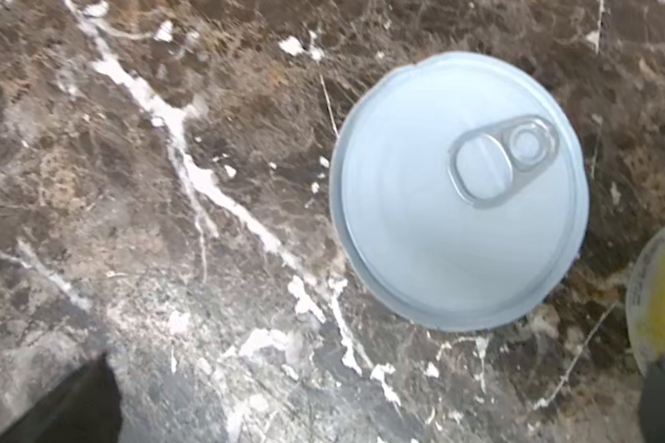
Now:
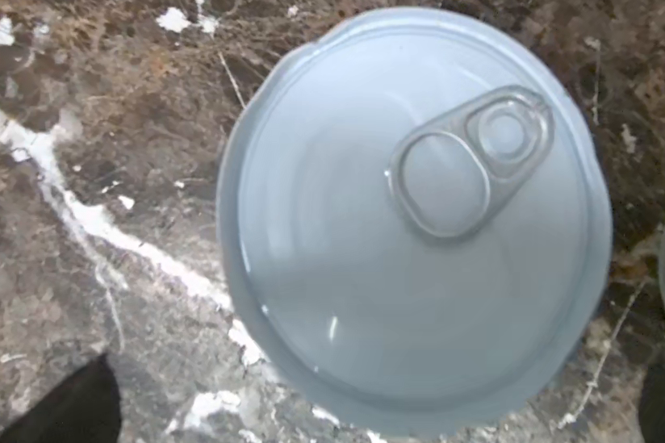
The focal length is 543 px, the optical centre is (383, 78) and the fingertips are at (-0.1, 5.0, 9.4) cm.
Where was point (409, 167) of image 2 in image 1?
[461, 154]
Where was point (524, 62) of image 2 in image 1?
[547, 104]
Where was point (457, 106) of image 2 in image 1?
[499, 121]
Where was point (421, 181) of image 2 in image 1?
[468, 163]
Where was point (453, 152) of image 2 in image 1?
[491, 150]
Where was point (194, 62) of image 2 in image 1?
[300, 78]
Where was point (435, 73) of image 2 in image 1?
[487, 98]
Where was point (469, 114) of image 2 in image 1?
[506, 128]
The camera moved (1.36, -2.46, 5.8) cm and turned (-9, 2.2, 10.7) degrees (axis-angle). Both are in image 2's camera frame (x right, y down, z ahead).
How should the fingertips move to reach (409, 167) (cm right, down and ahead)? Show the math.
Match in image 1: (461, 154)
Lens distortion: small
Without the rotation = (461, 154) rotated by (9, -2.2, -10.7) degrees = (444, 55)
Disparity in y = 55 - 167 = -112 px
Pixels from centre = 55 - 78 = -23 px
Depth = (focal length * move down - pixels from centre * move ahead) / disparity = (543 * (-2.46) - (-23) * 5.8) / (-112) = (-1335.78 - (-133.4)) / (-112) = -1202.38 / (-112) = 10.7 cm
Right of the camera = (x - centre x) * depth / focal length = (409 - 383) * 10.7 / 543 = 0.5 cm
Down from the camera = (y - centre y) * depth / focal length = (167 - 78) * 10.7 / 543 = 1.8 cm
From the fingertips = (right, down, depth) - fingertips = (0.5, 1.8, 10.7) - (-0.1, 5.0, 9.4) = (0.6, -3.2, 1.3) cm
Would closing now pinch that exact spot? no
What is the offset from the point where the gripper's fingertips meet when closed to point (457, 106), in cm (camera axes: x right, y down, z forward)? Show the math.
Match in image 1: (499, 121)
Lens distortion: small
Without the rotation = (499, 121) rotated by (9, -2.2, -10.7) degrees = (476, 16)
Disparity in y = 16 - 106 = -90 px
Pixels from centre = 16 - 78 = -62 px
Depth = (focal length * move down - pixels from centre * move ahead) / disparity = (543 * (-2.46) - (-62) * 5.8) / (-90) = (-1335.78 - (-359.6)) / (-90) = -976.18 / (-90) = 10.8 cm
Right of the camera = (x - centre x) * depth / focal length = (457 - 383) * 10.8 / 543 = 1.5 cm
Down from the camera = (y - centre y) * depth / focal length = (106 - 78) * 10.8 / 543 = 0.6 cm
From the fingertips = (right, down, depth) - fingertips = (1.5, 0.6, 10.8) - (-0.1, 5.0, 9.4) = (1.6, -4.4, 1.4) cm
Would closing now pinch that exact spot? no
